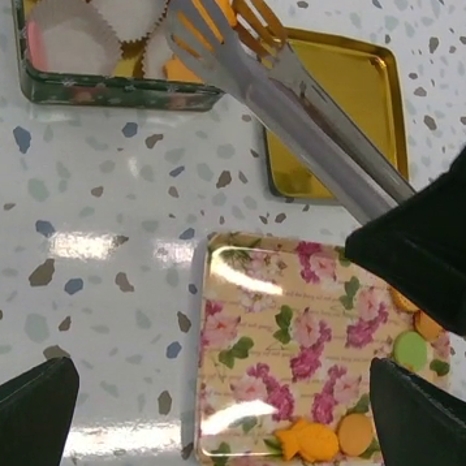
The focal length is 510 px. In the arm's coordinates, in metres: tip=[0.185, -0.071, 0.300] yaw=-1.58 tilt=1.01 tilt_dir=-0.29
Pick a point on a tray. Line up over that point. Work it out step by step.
Tray: pixel (297, 320)
Going straight down, the gripper lands at: (85, 347)
Gap right in the image ≈ 0.198 m
Gap up in the image ≈ 0.025 m
Image right, in the arm's axes = (cos(yaw), sin(yaw)) = (cos(-1.58), sin(-1.58)) = (-0.009, -1.000)
Image up, in the arm's axes = (-sin(yaw), cos(yaw)) = (1.000, -0.009)
Move = gap right · image right + gap up · image up = 0.198 · (-0.009, -1.000) + 0.025 · (1.000, -0.009) = (0.023, -0.198) m
Target = tip + move = (0.185, -0.071) + (0.023, -0.198) = (0.208, -0.269) m
Length of the move = √(0.023² + (-0.198)²) = 0.199 m
Lined up already (within 0.02 m)? 0.199 ≥ 0.02, so no
